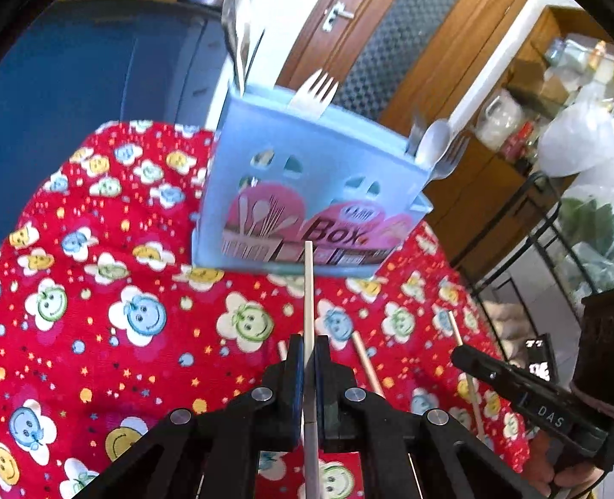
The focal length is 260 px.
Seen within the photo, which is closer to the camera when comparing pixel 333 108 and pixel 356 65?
pixel 333 108

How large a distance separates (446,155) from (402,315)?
0.537 ft

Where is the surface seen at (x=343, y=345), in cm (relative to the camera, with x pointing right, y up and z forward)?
(2.9, -7.6, 19.8)

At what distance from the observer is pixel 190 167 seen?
288 mm

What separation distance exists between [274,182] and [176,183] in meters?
0.168

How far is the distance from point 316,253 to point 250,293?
0.061 metres

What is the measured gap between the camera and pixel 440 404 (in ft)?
0.618

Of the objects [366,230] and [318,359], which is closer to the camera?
[318,359]

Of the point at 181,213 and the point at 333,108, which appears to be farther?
the point at 181,213

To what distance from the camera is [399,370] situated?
0.202 meters

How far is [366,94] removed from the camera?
3.733 feet

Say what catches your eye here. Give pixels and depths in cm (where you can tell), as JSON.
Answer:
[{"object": "white chopstick", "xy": [308, 289]}, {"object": "blue utensil box", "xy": [317, 204], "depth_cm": 16.9}]

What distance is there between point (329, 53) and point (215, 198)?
1.248 meters

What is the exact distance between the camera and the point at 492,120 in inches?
34.67

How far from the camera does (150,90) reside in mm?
597

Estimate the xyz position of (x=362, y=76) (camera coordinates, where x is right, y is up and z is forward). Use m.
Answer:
(0.264, 0.858, 1.075)

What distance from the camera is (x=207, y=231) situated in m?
0.173

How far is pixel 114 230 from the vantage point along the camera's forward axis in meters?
0.190
